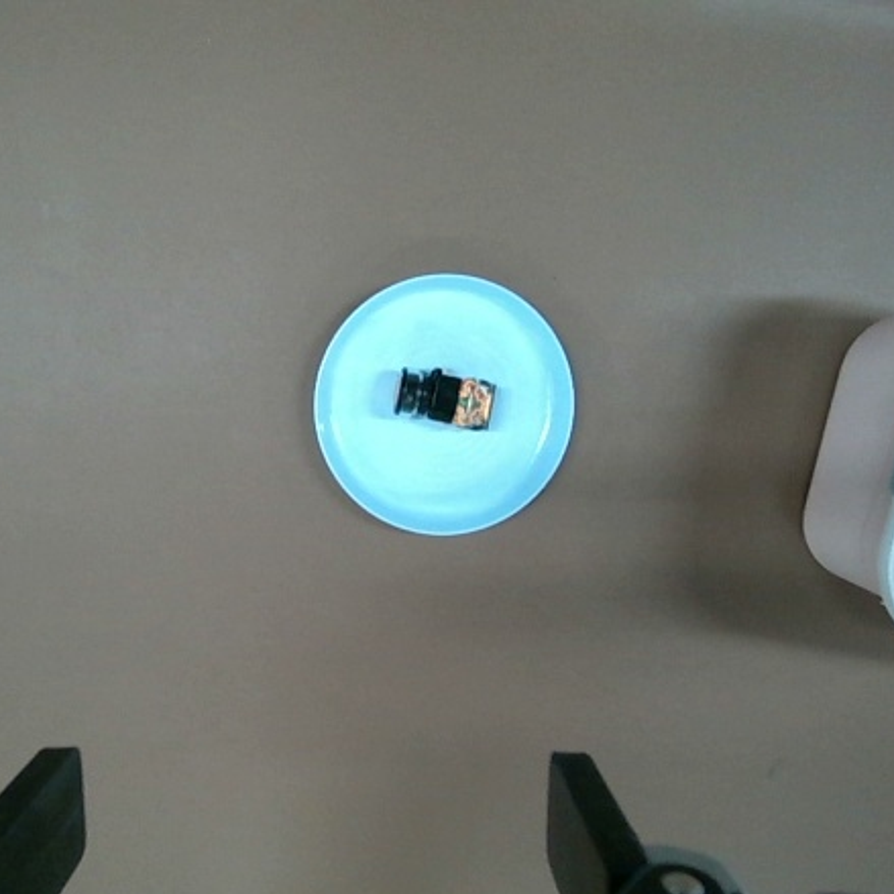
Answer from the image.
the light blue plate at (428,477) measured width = 19 centimeters
